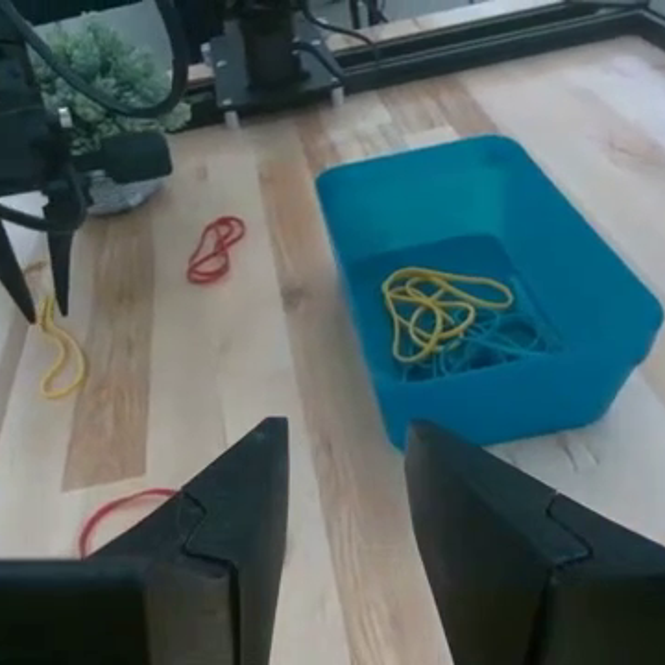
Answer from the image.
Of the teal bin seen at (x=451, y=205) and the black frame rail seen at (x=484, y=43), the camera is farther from the black frame rail.
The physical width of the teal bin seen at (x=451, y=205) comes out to 14 cm.
